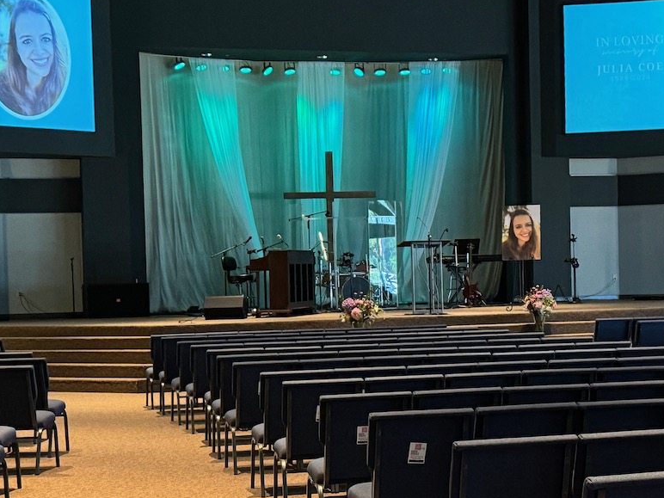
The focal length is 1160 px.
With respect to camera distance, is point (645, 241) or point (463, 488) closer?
point (463, 488)

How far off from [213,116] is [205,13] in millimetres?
2110

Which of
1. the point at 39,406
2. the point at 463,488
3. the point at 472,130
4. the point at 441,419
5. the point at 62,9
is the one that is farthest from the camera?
the point at 472,130

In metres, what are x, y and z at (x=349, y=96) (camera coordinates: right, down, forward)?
(0.32, -2.69, 20.73)

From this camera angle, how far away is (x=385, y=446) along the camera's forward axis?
4.38m

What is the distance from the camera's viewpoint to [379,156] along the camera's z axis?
67.9ft

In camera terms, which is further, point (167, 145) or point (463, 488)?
point (167, 145)

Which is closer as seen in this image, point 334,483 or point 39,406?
point 334,483

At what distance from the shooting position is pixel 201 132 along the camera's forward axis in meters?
19.7

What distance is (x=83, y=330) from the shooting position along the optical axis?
14.8 metres

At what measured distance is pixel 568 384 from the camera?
5676 mm

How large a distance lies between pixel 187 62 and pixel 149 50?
5.15ft

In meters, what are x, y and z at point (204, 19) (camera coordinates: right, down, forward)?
(-1.96, -3.53, 18.23)

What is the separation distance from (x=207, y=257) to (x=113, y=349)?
5.48 m

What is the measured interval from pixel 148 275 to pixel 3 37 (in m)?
4.28

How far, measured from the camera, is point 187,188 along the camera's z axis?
19482 mm

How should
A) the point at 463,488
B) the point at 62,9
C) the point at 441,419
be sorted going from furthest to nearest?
the point at 62,9 → the point at 441,419 → the point at 463,488

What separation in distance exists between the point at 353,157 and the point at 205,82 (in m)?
2.90

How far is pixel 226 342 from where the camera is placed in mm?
9475

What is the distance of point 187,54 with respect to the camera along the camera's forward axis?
19.1 metres

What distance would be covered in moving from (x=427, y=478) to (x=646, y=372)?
199 centimetres

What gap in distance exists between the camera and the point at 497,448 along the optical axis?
361 centimetres

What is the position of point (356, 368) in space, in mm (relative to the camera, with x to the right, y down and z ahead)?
(142, 689, 6695)
